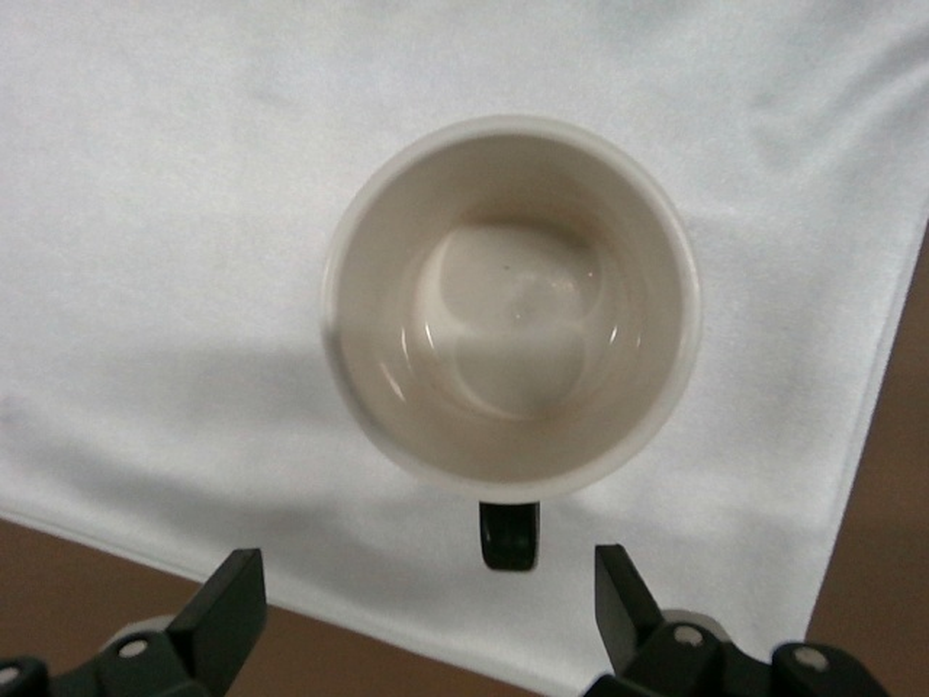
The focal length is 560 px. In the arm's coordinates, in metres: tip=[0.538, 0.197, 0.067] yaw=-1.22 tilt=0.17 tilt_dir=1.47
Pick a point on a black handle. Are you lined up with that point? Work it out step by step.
Black handle: at (508, 523)
Spot straight below the gripper: (462, 495)
Gap right in the image ≈ 0.023 m
Gap up in the image ≈ 0.007 m, after correcting for the viewing angle (in raw pixels, the point is below the landing spot)
Image right, in the arm's axes = (cos(yaw), sin(yaw)) = (cos(-1.22), sin(-1.22)) = (0.344, -0.939)
Image up, in the arm's axes = (-sin(yaw), cos(yaw)) = (0.939, 0.344)
Move = gap right * image right + gap up * image up = 0.023 * (0.344, -0.939) + 0.007 * (0.939, 0.344) = (0.014, -0.019) m
New position = tip + move = (0.538, 0.197) + (0.014, -0.019) = (0.552, 0.178) m
Length of the move = sqrt(0.014^2 + (-0.019)^2) = 0.024 m
Lined up (within 0.02 m)? 0.024 >= 0.02, so no
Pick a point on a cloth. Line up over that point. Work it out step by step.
Cloth: at (189, 144)
Spot straight below the gripper: (462, 495)
Gap right in the image ≈ -0.118 m
Gap up in the image ≈ 0.147 m
Image right, in the arm's axes = (cos(yaw), sin(yaw)) = (cos(-1.22), sin(-1.22)) = (0.344, -0.939)
Image up, in the arm's axes = (-sin(yaw), cos(yaw)) = (0.939, 0.344)
Move = gap right * image right + gap up * image up = -0.118 * (0.344, -0.939) + 0.147 * (0.939, 0.344) = (0.097, 0.161) m
New position = tip + move = (0.538, 0.197) + (0.097, 0.161) = (0.635, 0.358) m
Length of the move = sqrt(0.097^2 + 0.161^2) = 0.188 m
Already lined up (within 0.02 m)? 0.188 >= 0.02, so no
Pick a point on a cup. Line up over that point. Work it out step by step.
Cup: at (511, 289)
Spot straight below the gripper: (462, 495)
Gap right in the image ≈ 0.020 m
Gap up in the image ≈ 0.081 m
Image right, in the arm's axes = (cos(yaw), sin(yaw)) = (cos(-1.22), sin(-1.22)) = (0.344, -0.939)
Image up, in the arm's axes = (-sin(yaw), cos(yaw)) = (0.939, 0.344)
Move = gap right * image right + gap up * image up = 0.020 * (0.344, -0.939) + 0.081 * (0.939, 0.344) = (0.083, 0.009) m
New position = tip + move = (0.538, 0.197) + (0.083, 0.009) = (0.621, 0.206) m
Length of the move = sqrt(0.083^2 + 0.009^2) = 0.083 m
Already lined up (within 0.02 m)? 0.083 >= 0.02, so no
